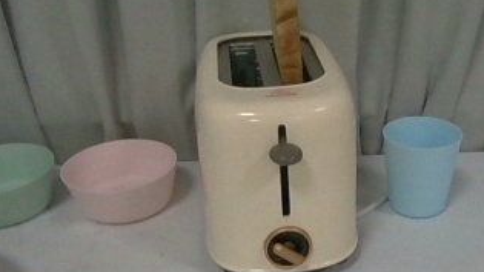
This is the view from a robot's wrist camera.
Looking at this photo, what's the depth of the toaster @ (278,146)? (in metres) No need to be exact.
0.45 metres
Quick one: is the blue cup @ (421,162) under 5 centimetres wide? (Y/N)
N
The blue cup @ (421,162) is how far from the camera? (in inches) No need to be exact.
23 inches
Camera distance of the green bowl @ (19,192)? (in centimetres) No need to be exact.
60 centimetres
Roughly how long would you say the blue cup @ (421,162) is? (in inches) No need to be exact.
4 inches
